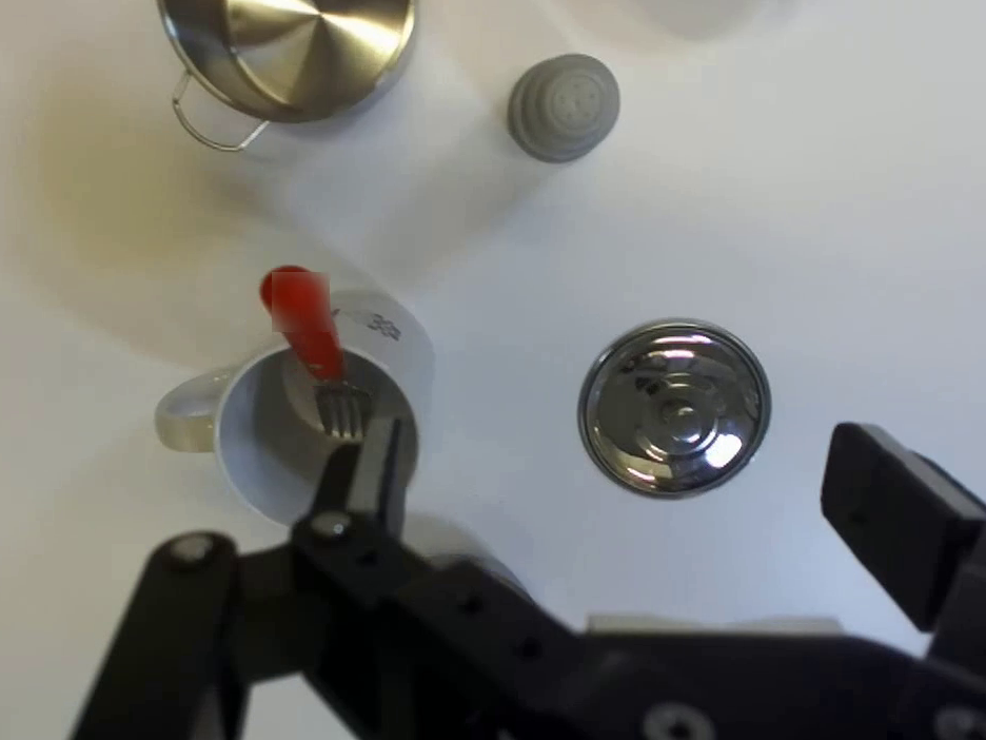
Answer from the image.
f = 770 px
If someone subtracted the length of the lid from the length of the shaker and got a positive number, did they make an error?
yes
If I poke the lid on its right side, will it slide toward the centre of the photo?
yes
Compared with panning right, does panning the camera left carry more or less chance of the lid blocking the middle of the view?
less
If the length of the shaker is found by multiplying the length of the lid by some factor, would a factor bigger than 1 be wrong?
yes
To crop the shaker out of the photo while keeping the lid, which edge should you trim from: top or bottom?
top
